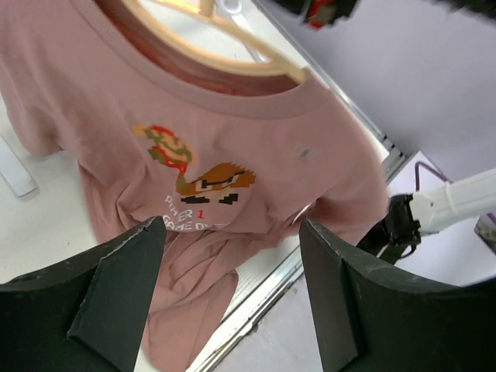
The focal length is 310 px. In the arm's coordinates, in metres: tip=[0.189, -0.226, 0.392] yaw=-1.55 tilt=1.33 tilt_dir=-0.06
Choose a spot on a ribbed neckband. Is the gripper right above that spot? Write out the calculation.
Ribbed neckband: at (311, 94)
Going straight down, the gripper lands at: (159, 294)
Error right in the picture ≈ 0.059 m
Error up in the picture ≈ 0.105 m
Picture right, in the arm's axes = (cos(yaw), sin(yaw)) = (cos(-1.55), sin(-1.55)) = (0.021, -1.000)
Picture up, in the arm's axes = (-sin(yaw), cos(yaw)) = (1.000, 0.021)
Move = error right · picture right + error up · picture up = 0.059 · (0.021, -1.000) + 0.105 · (1.000, 0.021) = (0.106, -0.057) m
Target = tip + move = (0.189, -0.226) + (0.106, -0.057) = (0.295, -0.283) m
Length of the move = √(0.106² + (-0.057)²) = 0.120 m
Lined up (within 0.02 m)? 0.120 ≥ 0.02, so no
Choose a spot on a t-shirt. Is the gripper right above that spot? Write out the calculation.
T-shirt: at (219, 153)
Going straight down, the gripper lands at: (159, 294)
Error right in the picture ≈ 0.021 m
Error up in the picture ≈ 0.111 m
Picture right, in the arm's axes = (cos(yaw), sin(yaw)) = (cos(-1.55), sin(-1.55)) = (0.021, -1.000)
Picture up, in the arm's axes = (-sin(yaw), cos(yaw)) = (1.000, 0.021)
Move = error right · picture right + error up · picture up = 0.021 · (0.021, -1.000) + 0.111 · (1.000, 0.021) = (0.111, -0.019) m
Target = tip + move = (0.189, -0.226) + (0.111, -0.019) = (0.300, -0.245) m
Length of the move = √(0.111² + (-0.019)²) = 0.113 m
Lined up (within 0.02 m)? 0.113 ≥ 0.02, so no
